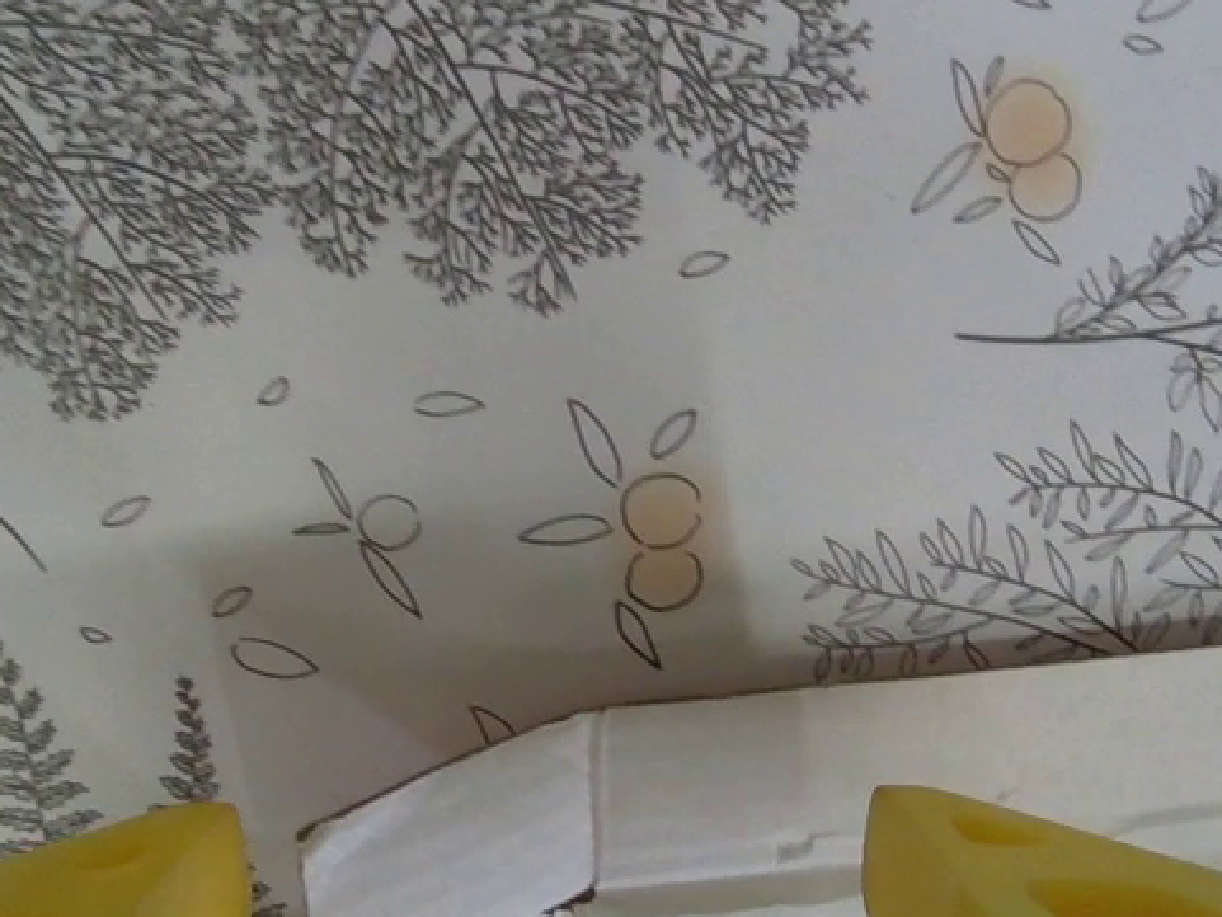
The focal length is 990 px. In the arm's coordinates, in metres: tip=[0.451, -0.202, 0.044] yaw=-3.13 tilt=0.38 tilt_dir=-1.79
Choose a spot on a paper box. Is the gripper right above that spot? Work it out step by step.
Paper box: at (611, 897)
Going straight down, the gripper lands at: (529, 750)
Error right in the picture ≈ 0.010 m
Error up in the picture ≈ -0.020 m
Picture right, in the arm's axes = (cos(yaw), sin(yaw)) = (cos(-3.13), sin(-3.13)) = (-1.000, -0.012)
Picture up, in the arm's axes = (-sin(yaw), cos(yaw)) = (0.012, -1.000)
Move = error right * picture right + error up * picture up = 0.010 * (-1.000, -0.012) + (-0.020) * (0.012, -1.000) = (-0.010, 0.020) m
Target = tip + move = (0.451, -0.202) + (-0.010, 0.020) = (0.441, -0.182) m
Length of the move = sqrt((-0.010)^2 + 0.020^2) = 0.022 m
Lined up (within 0.02 m)? 0.022 >= 0.02, so no
